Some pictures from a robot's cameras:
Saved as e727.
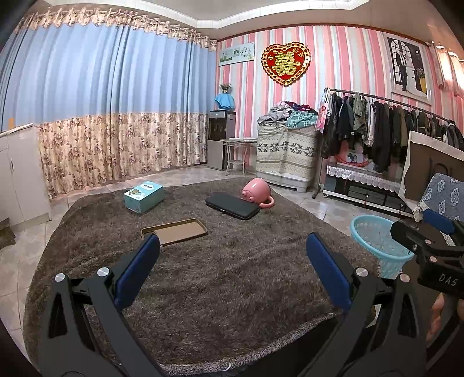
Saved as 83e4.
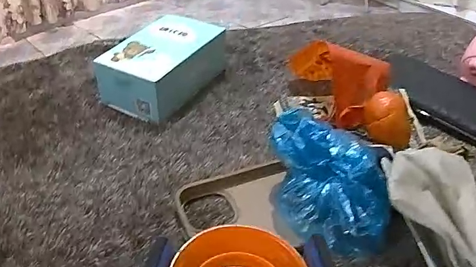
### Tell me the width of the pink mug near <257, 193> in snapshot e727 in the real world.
My estimate is 4.0in.

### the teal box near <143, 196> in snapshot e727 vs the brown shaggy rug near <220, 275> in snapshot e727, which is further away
the teal box

